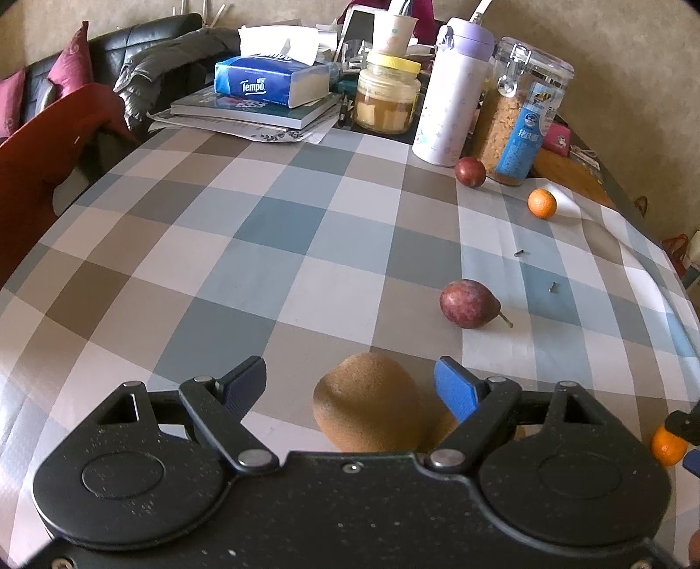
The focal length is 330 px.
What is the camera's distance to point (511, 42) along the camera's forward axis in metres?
0.262

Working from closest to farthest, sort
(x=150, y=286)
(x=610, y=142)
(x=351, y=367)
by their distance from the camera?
(x=351, y=367)
(x=150, y=286)
(x=610, y=142)

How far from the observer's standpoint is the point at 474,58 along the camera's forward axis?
0.277 metres

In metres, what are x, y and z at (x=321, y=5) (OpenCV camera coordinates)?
(-0.135, -1.221, 1.031)

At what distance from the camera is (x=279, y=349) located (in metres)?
0.195

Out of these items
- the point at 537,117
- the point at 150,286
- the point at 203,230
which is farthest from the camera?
the point at 537,117

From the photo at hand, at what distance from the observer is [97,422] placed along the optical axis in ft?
0.207

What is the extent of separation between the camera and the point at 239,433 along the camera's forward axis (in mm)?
68

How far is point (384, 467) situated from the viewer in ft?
0.191

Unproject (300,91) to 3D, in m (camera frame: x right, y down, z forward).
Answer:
(-0.073, -0.270, 0.394)

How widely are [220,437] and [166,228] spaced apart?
24.1 centimetres

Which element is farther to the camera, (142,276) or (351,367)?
(142,276)

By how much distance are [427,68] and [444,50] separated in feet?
0.739

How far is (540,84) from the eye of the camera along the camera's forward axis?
27.0 cm

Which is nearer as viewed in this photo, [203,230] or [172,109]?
[203,230]

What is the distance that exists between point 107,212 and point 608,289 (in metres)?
0.537

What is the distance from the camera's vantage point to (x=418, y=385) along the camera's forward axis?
19.2 centimetres

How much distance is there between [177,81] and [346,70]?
14.41 inches

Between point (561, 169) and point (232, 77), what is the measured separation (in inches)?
21.44

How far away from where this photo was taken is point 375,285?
0.239 metres

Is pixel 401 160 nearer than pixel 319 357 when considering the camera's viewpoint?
No

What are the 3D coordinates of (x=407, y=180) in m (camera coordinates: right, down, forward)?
(0.060, -0.115, 0.344)

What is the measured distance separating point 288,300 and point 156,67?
60.0 centimetres
